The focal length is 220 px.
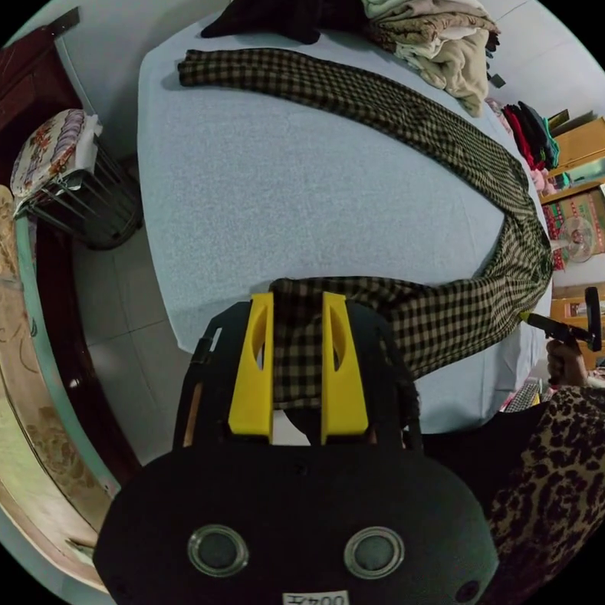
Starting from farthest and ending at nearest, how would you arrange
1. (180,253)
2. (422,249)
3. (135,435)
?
(135,435) > (422,249) > (180,253)

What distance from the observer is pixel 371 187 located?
0.777 feet

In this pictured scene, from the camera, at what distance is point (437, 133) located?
288 mm

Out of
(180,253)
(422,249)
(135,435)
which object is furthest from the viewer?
(135,435)

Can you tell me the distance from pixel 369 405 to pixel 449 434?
35.3 cm

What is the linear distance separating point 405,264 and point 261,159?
0.203 metres

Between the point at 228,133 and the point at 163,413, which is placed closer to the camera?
the point at 228,133

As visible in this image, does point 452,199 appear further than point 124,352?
No

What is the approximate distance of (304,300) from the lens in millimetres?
197

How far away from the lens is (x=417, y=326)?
22.4 cm

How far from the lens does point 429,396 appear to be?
0.254 m

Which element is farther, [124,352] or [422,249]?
[124,352]

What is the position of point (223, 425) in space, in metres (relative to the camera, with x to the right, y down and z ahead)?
(-0.025, 0.040, 0.060)

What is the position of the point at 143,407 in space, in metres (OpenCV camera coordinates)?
(-0.809, 0.541, 0.844)

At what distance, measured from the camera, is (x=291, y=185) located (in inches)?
8.15

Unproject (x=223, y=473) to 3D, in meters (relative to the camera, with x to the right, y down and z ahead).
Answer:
(-0.020, 0.044, 0.043)

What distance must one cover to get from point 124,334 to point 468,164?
140.4 centimetres

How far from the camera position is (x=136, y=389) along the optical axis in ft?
2.762

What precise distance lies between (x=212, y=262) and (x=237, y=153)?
0.123 meters

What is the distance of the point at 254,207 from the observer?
196 millimetres

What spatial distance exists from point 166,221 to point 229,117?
0.483 feet

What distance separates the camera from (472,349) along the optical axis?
0.860ft

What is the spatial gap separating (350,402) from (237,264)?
0.160 metres
